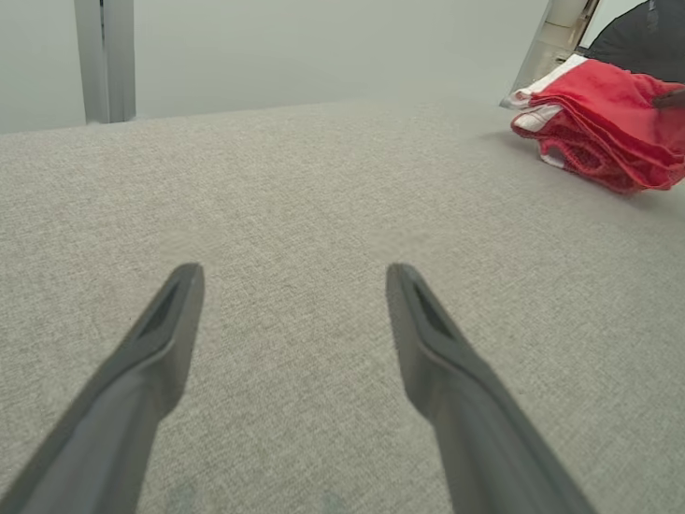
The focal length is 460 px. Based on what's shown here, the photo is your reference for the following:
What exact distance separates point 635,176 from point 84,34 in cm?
63.4

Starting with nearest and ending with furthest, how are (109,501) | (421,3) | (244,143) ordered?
(109,501) < (244,143) < (421,3)

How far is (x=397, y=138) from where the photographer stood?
1.400 ft

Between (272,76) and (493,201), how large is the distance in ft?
1.79

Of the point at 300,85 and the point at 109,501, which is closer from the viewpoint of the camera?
the point at 109,501

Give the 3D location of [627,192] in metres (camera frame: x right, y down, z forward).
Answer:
(0.256, -0.059, 0.444)

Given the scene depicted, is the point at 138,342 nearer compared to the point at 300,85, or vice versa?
the point at 138,342

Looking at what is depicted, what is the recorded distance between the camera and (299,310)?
0.683ft

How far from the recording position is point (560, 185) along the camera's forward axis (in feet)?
1.39

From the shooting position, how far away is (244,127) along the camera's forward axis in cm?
38.0

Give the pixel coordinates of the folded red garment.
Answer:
(606, 131)

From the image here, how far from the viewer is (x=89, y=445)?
59mm

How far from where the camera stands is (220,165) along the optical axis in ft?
0.99

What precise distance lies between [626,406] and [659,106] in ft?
1.08

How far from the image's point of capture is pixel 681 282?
345 mm

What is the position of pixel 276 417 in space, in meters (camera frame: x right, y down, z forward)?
(-0.024, 0.058, 0.164)

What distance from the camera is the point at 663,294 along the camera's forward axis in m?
0.32

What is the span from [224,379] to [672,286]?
31.6cm
